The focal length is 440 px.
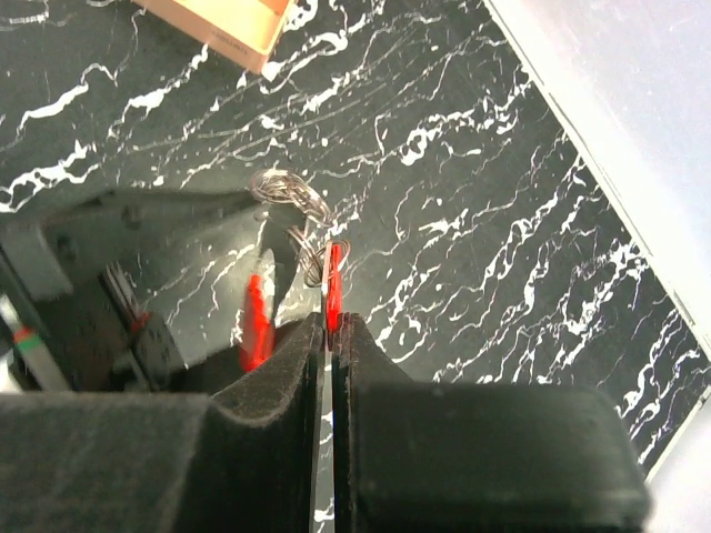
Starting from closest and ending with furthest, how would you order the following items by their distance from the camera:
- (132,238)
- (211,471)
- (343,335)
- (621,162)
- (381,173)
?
(211,471) < (343,335) < (132,238) < (381,173) < (621,162)

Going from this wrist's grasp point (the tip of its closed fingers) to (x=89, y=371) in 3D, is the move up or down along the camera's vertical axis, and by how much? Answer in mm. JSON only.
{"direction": "down", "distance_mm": 20}

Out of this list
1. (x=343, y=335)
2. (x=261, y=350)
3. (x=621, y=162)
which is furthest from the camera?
(x=621, y=162)

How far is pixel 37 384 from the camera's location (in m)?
0.14

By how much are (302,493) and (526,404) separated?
2.20 inches

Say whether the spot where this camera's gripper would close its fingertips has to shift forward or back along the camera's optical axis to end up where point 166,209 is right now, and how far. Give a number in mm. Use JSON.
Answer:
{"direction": "forward", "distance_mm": 29}

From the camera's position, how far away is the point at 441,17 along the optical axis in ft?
1.52

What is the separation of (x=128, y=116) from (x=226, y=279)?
0.516 feet

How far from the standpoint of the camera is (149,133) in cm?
36.5

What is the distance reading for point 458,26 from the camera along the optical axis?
0.47 meters

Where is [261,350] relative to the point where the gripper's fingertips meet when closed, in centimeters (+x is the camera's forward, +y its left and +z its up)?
(8.6, 4.3, -2.6)

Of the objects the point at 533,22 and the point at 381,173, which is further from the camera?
the point at 533,22

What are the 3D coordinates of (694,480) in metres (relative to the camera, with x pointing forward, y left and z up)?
(0.590, -0.461, -0.286)

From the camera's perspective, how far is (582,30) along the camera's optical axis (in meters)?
0.46

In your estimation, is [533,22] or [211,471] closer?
[211,471]

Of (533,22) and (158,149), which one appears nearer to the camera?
(158,149)

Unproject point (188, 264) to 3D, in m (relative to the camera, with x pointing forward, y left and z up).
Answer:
(0.377, 0.145, 0.005)

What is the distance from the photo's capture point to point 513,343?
49.9 cm

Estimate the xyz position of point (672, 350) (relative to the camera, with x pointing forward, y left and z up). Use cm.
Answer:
(59.2, -43.4, -10.9)

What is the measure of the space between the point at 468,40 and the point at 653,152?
25.3 cm

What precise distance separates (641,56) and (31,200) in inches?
22.75

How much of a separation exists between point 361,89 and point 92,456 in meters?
0.45

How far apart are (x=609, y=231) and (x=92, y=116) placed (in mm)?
576

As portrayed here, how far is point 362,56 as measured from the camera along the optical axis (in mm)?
432

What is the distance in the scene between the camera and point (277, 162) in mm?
403

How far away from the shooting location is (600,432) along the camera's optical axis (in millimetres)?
32

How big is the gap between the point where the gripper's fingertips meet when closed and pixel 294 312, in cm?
26.7
